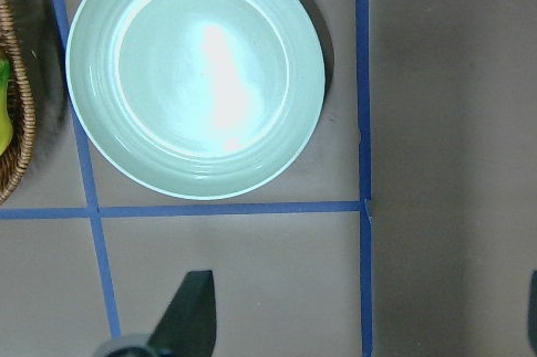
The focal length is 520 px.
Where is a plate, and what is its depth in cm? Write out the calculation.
Position in the image: (196, 77)
Edges: (66, 71), (323, 71)
Size in pixels = 323 − 66 = 257 px
Real size ≈ 19.5 cm
Depth = focal length × real size / size in pixels = 520 × 19.5 / 257 = 39.5 cm
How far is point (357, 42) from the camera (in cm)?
40.6
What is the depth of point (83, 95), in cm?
40.0
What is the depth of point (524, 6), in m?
0.395
